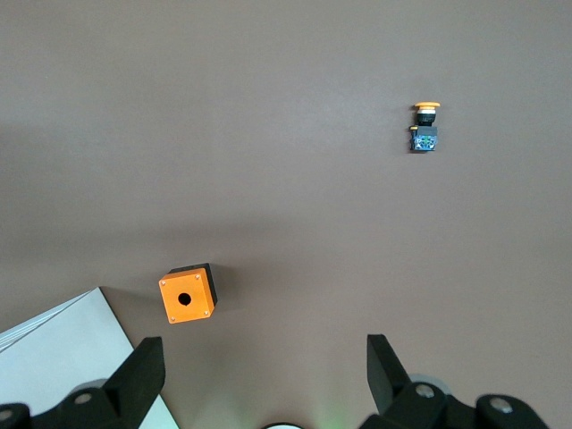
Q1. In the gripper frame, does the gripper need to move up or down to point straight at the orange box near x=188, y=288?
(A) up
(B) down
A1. (B) down

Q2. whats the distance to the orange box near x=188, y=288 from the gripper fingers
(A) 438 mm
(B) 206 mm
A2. (A) 438 mm

